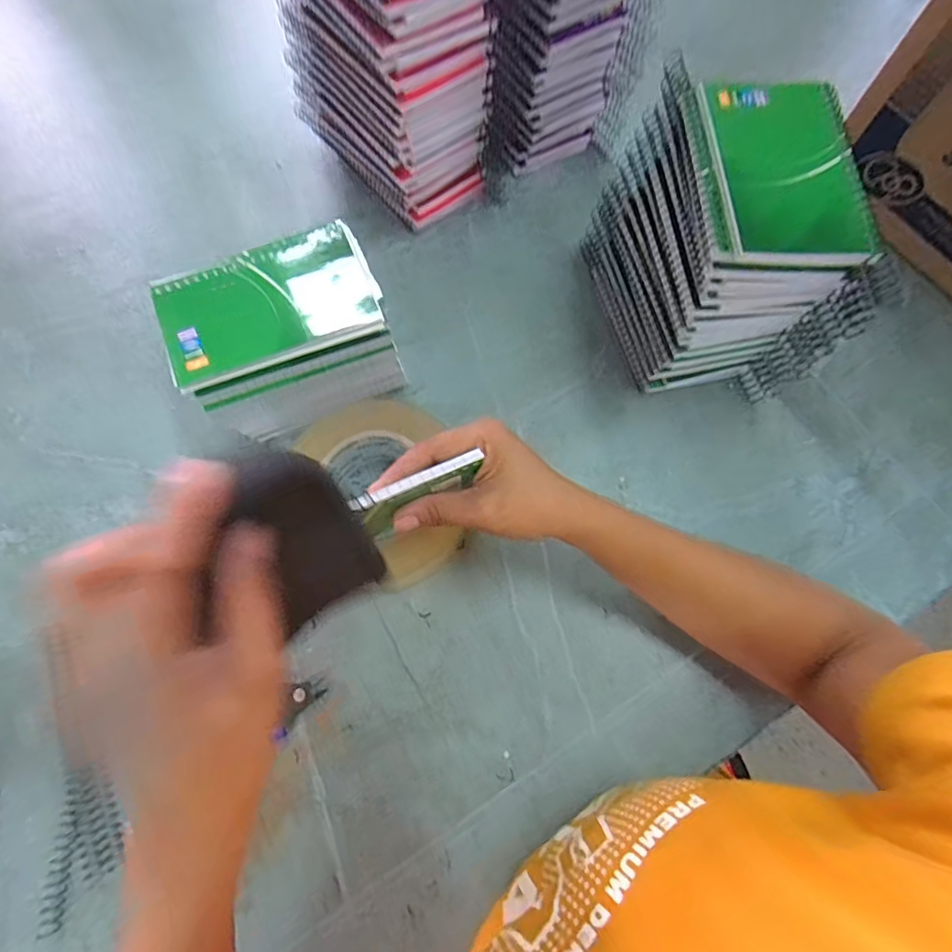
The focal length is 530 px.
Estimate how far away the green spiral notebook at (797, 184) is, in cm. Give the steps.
Edge pixels: (787, 82), (787, 266)
Physical span ~ 10.7 cm
Apparent span = 266 - 82 = 184 px
Depth = focal length * physical span / apparent span = 530 * 10.7 / 184 = 30.8 cm
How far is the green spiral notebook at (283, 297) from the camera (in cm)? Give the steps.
Edge pixels: (163, 341), (371, 270)
Physical span ~ 14.4 cm
Apparent span = sqrt((371 - 163)**2 + (341 - 270)**2) = 220 px
Depth = focal length * physical span / apparent span = 530 * 14.4 / 220 = 34.7 cm
